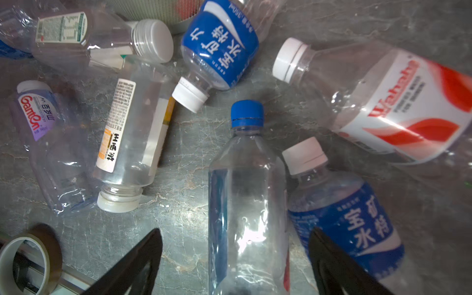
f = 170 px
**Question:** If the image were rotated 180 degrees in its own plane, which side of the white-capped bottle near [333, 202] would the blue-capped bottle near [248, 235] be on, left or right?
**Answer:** Right.

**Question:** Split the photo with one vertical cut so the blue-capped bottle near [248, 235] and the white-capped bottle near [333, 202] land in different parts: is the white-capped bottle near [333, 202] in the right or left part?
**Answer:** Right.

